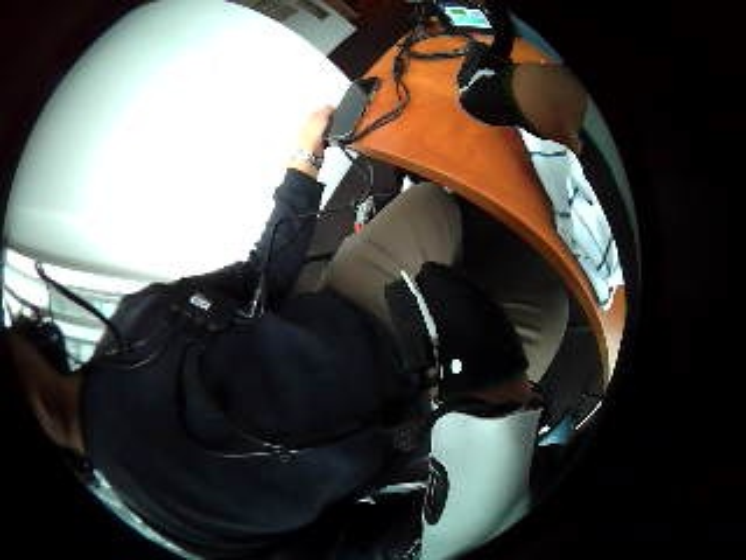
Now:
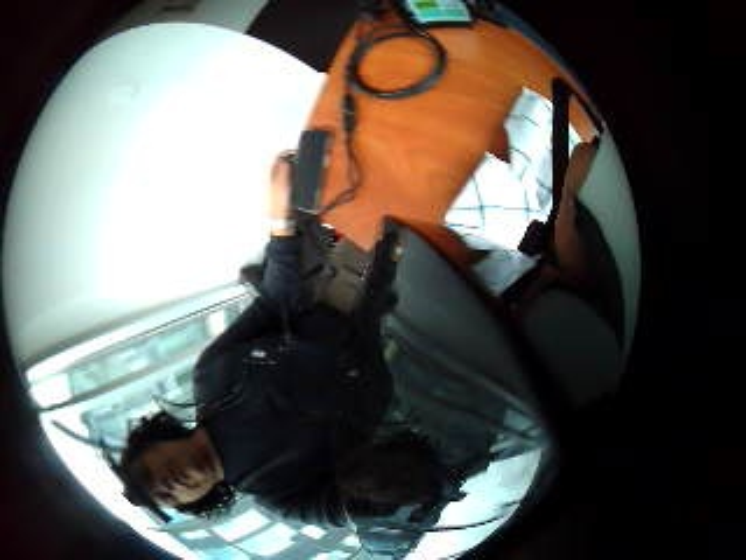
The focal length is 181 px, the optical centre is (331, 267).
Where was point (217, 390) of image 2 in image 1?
[123, 334]
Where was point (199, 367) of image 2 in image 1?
[123, 302]
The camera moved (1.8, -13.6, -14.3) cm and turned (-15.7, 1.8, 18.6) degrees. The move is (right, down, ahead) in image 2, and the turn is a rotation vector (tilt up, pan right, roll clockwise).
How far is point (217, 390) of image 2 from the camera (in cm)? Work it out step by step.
Same point in image 1: (123, 334)
Lens distortion: too large to triangulate
Estimated depth: about 28.5 cm
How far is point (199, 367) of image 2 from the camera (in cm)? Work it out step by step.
Same point in image 1: (123, 302)
Lens distortion: too large to triangulate
Estimated depth: about 33.3 cm
